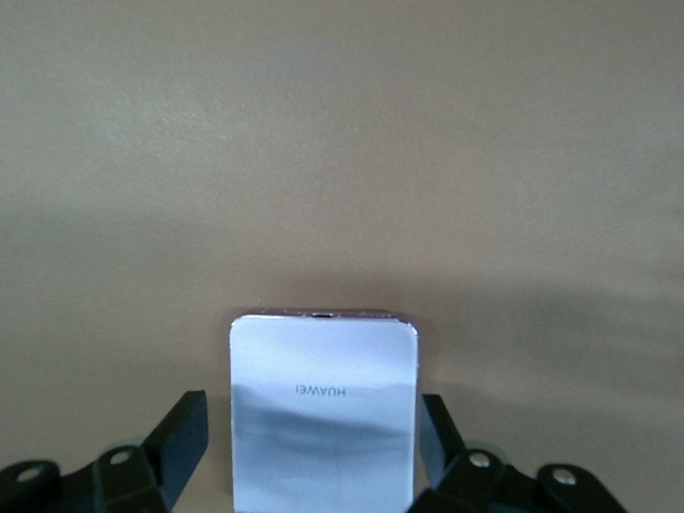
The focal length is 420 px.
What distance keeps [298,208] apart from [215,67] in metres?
0.066

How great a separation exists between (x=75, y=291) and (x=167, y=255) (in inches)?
1.74

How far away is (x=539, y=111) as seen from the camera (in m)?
0.165

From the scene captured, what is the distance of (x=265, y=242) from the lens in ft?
0.569

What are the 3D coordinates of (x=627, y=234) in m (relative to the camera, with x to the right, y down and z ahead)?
(0.117, -0.010, 0.169)

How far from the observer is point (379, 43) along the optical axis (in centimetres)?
16.4

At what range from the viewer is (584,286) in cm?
17.1

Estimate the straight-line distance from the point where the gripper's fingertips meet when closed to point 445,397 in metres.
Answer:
0.056

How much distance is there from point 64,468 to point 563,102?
267 mm

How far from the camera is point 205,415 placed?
0.152 m

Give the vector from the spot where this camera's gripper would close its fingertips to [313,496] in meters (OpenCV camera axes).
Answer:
(-0.002, 0.036, 0.001)

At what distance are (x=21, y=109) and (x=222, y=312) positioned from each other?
119 mm

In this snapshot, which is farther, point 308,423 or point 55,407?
point 55,407

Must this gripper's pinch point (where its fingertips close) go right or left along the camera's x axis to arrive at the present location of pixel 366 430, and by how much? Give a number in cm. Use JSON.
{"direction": "right", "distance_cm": 1.9}

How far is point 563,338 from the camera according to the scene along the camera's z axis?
174mm

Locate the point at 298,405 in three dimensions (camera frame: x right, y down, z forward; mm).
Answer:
(-18, 58, 161)

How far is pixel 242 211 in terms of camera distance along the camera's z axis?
0.172 metres

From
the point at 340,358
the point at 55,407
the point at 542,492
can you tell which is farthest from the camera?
the point at 55,407

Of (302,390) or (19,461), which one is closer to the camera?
(302,390)

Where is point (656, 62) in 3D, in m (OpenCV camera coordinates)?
(0.123, -0.077, 0.162)

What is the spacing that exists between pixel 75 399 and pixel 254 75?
0.161 metres

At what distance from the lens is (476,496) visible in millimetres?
94

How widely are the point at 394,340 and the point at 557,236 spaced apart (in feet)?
0.264

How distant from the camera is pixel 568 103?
16.5cm

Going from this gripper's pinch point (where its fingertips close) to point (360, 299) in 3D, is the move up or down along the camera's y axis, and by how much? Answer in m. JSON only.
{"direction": "up", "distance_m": 0.042}

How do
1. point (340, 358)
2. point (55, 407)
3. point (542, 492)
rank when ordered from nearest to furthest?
1. point (542, 492)
2. point (340, 358)
3. point (55, 407)
